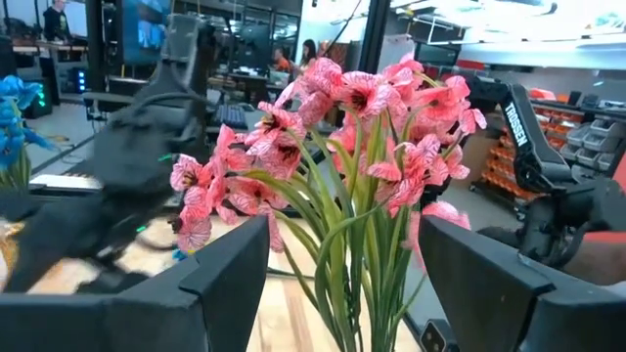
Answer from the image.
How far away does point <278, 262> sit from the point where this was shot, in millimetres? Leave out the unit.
609
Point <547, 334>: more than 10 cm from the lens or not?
No
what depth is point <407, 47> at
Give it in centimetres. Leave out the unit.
414.6
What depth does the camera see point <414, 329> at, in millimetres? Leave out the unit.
502
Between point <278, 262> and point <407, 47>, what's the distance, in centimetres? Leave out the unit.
420.9
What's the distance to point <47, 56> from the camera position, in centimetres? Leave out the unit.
414.9
